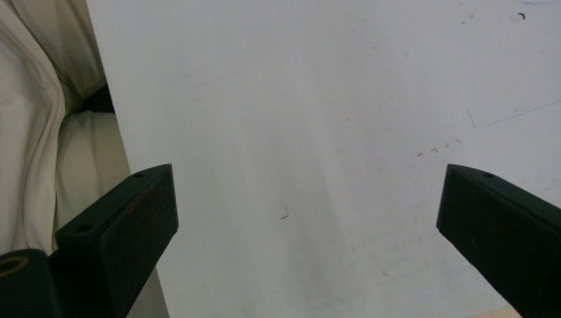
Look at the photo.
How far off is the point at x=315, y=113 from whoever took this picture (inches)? Its depth is about 8.3 inches.
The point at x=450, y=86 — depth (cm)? Approximately 21.0 centimetres.
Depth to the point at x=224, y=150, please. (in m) 0.211 metres or so.
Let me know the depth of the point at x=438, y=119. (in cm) It's about 20.8 centimetres away.
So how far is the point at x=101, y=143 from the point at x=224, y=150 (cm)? My estimate is 22.0 centimetres.
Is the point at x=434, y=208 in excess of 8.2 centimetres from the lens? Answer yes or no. Yes.
